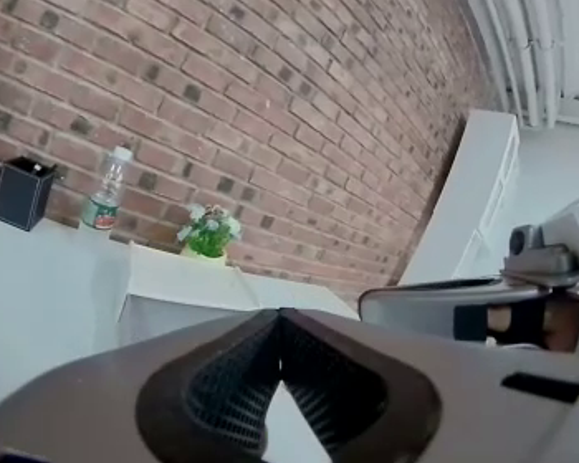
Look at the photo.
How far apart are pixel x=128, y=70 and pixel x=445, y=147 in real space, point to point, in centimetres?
Straight line: 152.6 centimetres.

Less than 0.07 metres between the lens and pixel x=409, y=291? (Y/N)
N.

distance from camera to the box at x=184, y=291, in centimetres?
About 39.6 centimetres.

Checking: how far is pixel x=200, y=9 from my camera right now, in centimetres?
The camera is 41.4 centimetres from pixel x=200, y=9.

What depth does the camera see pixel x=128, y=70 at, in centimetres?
40.2 centimetres.

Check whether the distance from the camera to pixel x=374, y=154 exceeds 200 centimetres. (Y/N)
N.

